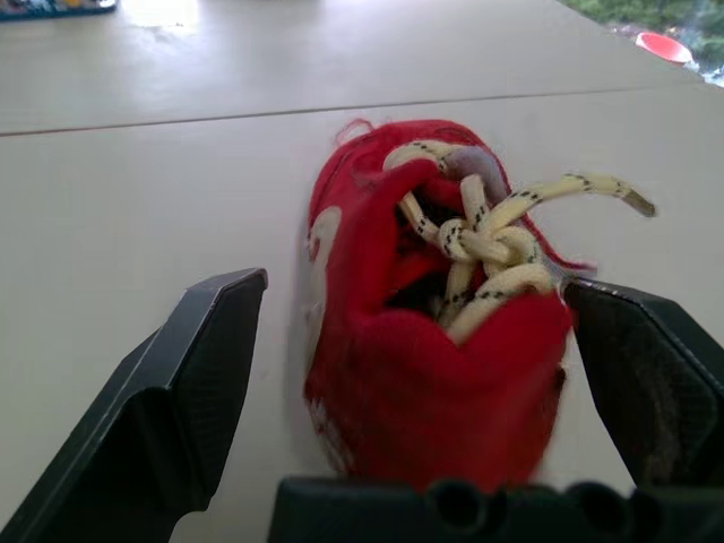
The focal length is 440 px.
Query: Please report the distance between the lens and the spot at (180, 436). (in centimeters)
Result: 6.2 cm
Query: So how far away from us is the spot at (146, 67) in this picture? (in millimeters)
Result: 297 mm
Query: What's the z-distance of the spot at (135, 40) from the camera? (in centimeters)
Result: 33.2 cm
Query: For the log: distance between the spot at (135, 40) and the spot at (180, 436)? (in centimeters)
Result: 36.6 cm
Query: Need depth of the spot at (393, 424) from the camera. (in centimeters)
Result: 7.7 cm
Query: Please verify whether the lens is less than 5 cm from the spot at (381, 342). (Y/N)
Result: N
